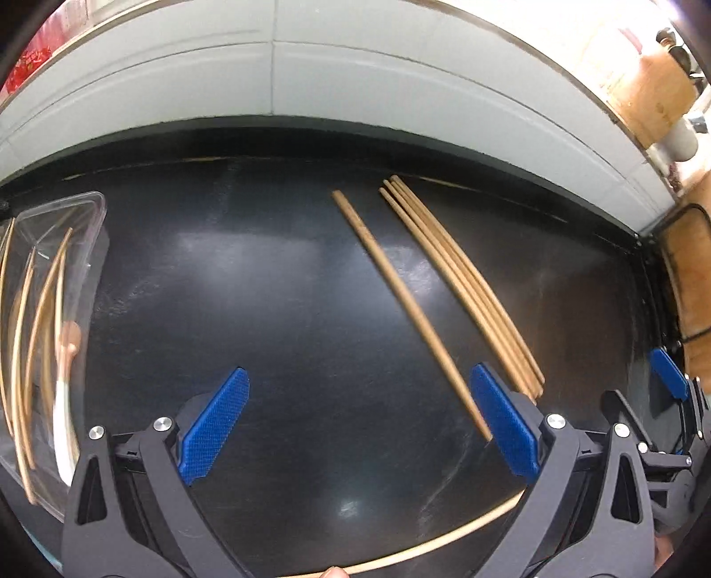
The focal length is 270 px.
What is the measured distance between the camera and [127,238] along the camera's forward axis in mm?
177

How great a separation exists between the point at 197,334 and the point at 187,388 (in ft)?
0.13

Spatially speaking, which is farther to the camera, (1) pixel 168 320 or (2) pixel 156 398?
(1) pixel 168 320

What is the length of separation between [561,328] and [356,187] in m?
0.26

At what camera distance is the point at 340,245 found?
212 millimetres

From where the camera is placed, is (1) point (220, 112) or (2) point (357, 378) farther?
(1) point (220, 112)

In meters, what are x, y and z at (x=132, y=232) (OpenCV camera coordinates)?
(-0.198, -0.051, 0.179)

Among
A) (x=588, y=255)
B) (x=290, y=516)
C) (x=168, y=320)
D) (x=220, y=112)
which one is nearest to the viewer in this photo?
(x=290, y=516)

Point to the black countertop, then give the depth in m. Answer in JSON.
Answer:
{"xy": [289, 311], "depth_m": 0.185}

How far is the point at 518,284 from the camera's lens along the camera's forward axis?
0.24m

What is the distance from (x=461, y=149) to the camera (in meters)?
0.24

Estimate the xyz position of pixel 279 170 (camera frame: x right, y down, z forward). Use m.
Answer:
(-0.070, -0.110, 0.230)

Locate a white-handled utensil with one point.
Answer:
(62,440)

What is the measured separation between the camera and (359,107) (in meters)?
0.21

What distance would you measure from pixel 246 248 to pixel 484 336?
203 mm

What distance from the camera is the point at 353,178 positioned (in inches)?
9.53

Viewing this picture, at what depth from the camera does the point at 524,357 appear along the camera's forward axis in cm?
20.7

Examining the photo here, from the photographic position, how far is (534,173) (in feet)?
0.89

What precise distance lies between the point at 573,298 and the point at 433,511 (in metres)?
0.28
